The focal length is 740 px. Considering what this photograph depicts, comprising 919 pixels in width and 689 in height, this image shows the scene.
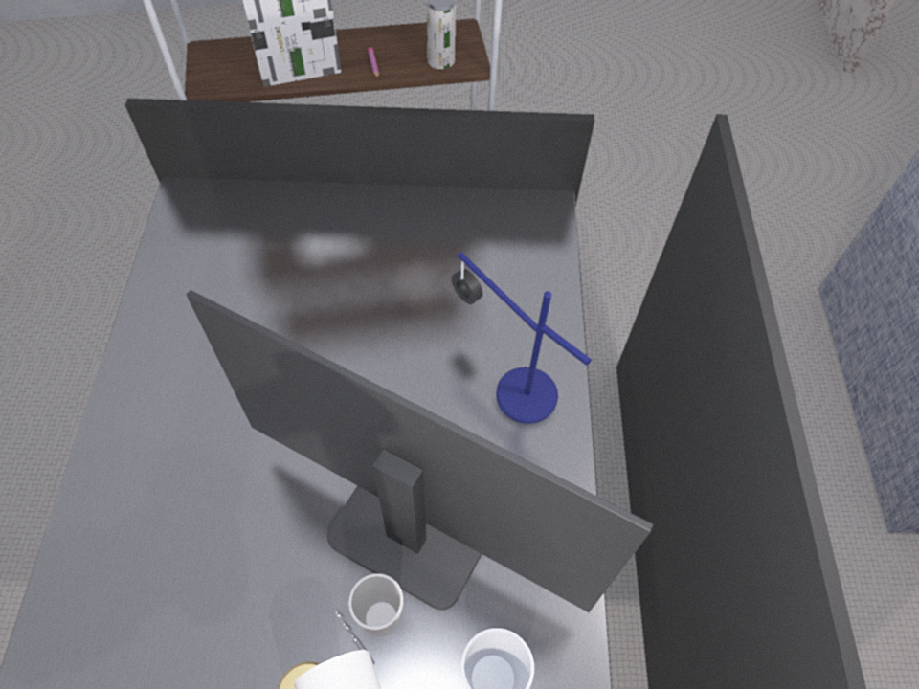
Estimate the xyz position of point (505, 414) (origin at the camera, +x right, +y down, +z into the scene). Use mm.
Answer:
(77, 117, 1233)

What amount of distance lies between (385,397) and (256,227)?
2.594ft

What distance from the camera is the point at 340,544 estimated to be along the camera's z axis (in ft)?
3.632

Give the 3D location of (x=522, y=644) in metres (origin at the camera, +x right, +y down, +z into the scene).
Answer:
(0.080, 0.385, 0.953)

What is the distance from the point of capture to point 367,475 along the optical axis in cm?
101.8

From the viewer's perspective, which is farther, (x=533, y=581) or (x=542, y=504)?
(x=533, y=581)

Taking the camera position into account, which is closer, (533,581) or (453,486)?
(453,486)

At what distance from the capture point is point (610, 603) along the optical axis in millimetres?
1790

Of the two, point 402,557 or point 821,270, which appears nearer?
point 402,557

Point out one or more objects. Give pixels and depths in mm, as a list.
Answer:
- cup (376, 604): 1068 mm

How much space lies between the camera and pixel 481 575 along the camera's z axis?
1097 millimetres

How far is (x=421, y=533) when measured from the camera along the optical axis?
41.52 inches

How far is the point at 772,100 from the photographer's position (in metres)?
2.773

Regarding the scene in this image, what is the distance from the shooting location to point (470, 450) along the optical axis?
770mm

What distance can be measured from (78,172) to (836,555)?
2.570 meters

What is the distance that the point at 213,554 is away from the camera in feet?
3.624

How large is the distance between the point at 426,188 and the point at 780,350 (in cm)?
75.5

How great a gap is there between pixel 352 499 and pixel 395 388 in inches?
8.22
